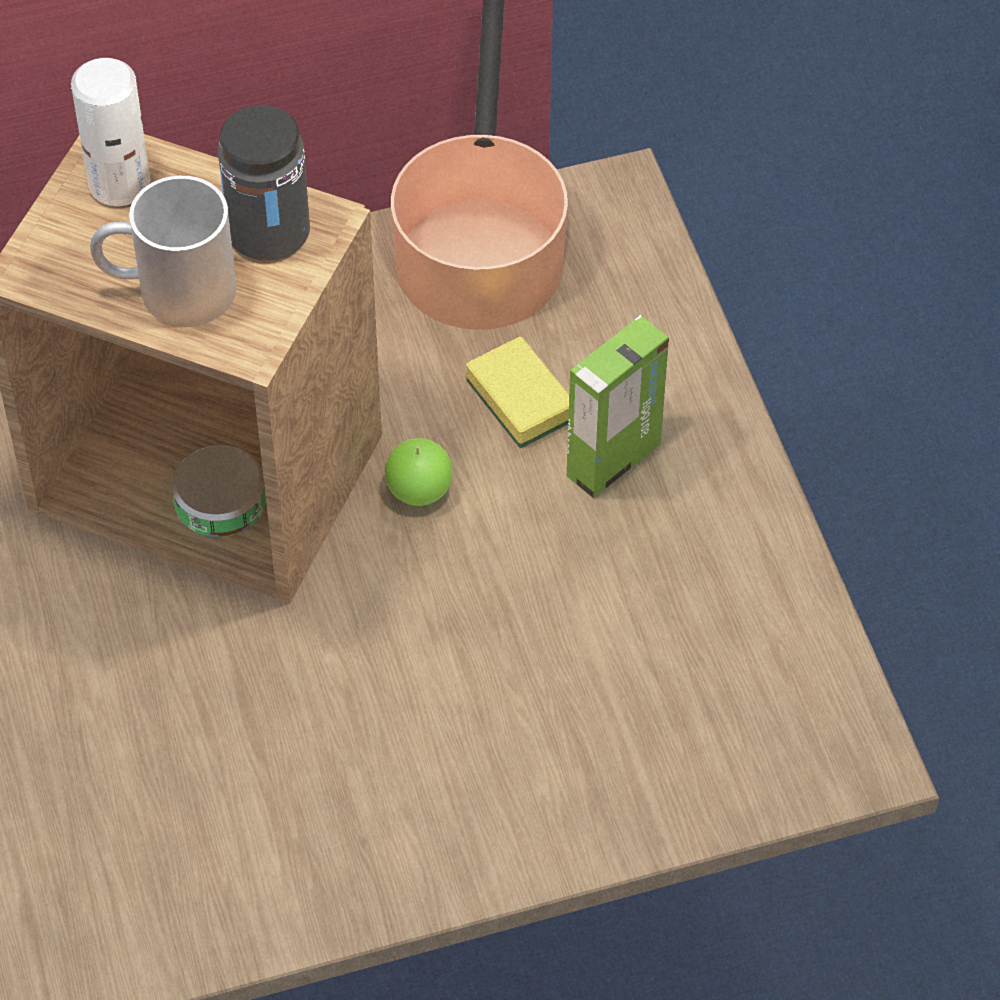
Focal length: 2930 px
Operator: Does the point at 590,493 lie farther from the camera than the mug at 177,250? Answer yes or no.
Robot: Yes
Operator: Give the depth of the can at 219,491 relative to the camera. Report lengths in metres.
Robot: 2.68 m
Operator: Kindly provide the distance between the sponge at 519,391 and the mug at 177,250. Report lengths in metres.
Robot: 0.51 m
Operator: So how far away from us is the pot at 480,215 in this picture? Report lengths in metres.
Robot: 2.93 m
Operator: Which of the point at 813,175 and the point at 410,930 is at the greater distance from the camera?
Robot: The point at 813,175
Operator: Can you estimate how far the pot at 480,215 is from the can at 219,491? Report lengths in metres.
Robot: 0.44 m
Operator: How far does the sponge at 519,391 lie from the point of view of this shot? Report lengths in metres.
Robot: 2.77 m
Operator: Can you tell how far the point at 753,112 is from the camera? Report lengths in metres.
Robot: 4.12 m
